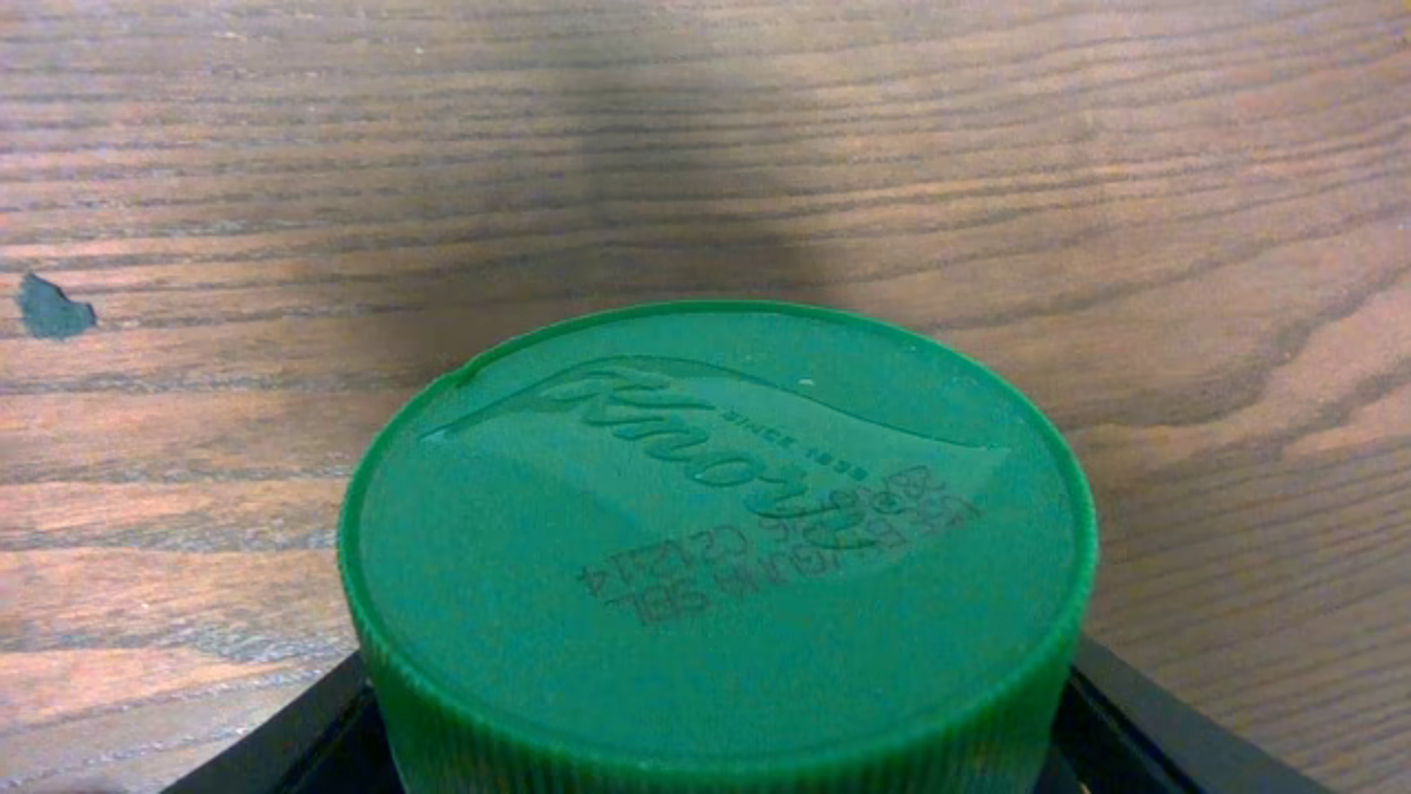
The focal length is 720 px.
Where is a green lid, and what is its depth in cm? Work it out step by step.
Position in the image: (717, 541)
Edges: (340, 548), (1096, 548)
Span in pixels = 1096 − 340 = 756 px
Physical span ≈ 6.3 cm
Distance = focal length × physical span / span in pixels = 720 × 6.3 / 756 = 6.0 cm
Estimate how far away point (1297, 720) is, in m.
0.168
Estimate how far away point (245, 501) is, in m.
0.137
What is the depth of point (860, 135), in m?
0.190
